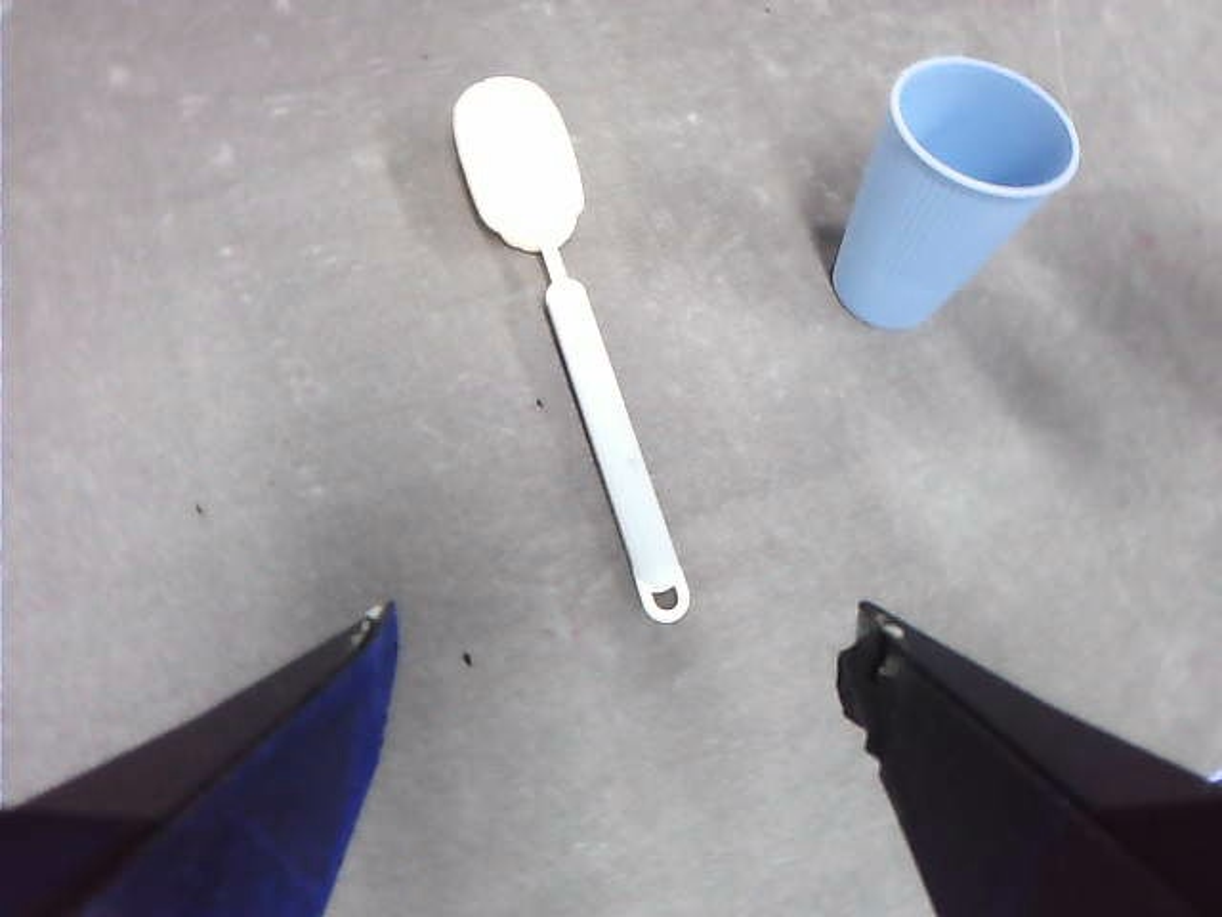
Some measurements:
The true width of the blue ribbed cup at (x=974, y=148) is 7.4 centimeters.
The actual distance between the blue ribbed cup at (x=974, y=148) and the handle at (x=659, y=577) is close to 24.9 centimeters.
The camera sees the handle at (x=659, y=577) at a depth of 35.8 centimeters.
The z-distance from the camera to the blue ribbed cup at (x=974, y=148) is 40.7 centimeters.
